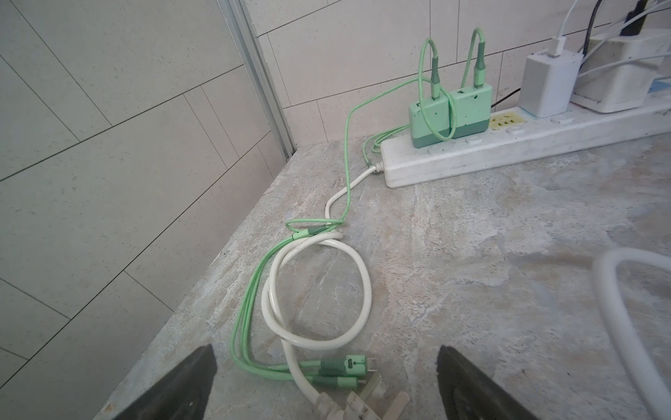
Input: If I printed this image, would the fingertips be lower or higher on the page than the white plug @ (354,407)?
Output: Higher
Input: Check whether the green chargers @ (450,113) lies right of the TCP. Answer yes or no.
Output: Yes
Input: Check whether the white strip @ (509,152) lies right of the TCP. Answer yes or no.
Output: Yes
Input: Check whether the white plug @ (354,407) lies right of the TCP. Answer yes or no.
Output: Yes
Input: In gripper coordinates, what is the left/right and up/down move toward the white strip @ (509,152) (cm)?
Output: Right 20.7 centimeters, up 3.7 centimeters
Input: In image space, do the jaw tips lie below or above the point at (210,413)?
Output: Above
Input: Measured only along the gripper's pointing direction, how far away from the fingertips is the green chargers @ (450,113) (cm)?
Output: 23.3 centimeters
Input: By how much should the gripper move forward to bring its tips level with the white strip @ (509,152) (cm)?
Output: 19.9 centimeters
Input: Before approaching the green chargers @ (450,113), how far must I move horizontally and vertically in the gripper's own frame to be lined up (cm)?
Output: Right 15.0 centimeters, up 7.3 centimeters
